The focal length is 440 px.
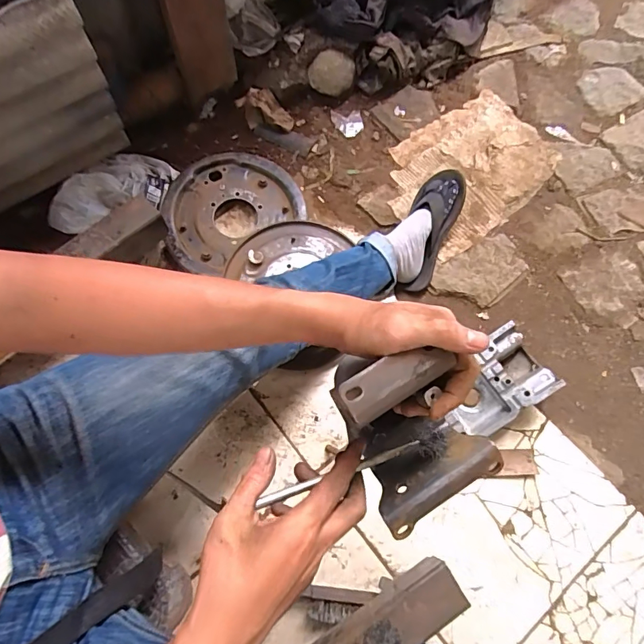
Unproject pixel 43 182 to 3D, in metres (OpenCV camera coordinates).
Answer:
(-0.544, -0.272, 0.862)

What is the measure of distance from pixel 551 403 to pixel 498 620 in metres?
0.383

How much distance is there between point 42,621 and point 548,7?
1.623 meters

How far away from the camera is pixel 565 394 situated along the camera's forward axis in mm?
844

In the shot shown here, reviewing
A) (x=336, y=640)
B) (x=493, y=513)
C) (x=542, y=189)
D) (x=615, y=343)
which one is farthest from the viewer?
(x=542, y=189)

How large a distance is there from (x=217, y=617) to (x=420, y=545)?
558mm

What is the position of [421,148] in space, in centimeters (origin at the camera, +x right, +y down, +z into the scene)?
(23.2, -40.6, 103.5)

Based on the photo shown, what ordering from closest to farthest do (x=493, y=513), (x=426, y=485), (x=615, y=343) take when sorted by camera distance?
(x=426, y=485) < (x=493, y=513) < (x=615, y=343)

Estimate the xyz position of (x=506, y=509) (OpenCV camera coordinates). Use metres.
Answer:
(0.324, 0.330, 0.773)

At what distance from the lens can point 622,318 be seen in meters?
0.903

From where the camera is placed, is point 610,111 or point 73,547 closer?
point 73,547

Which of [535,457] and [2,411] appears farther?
[535,457]

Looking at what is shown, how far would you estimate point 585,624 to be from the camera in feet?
2.342

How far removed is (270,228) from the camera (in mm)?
906

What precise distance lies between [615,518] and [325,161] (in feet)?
2.983

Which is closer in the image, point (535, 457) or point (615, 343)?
point (535, 457)

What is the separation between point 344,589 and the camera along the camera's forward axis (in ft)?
2.287

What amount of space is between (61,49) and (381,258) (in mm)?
576

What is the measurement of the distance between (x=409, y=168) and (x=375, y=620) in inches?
34.43

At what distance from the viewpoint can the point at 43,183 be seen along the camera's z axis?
2.840ft

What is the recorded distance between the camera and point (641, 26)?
3.893 ft

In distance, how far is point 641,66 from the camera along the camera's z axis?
114.3 centimetres

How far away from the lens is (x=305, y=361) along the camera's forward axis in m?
0.852
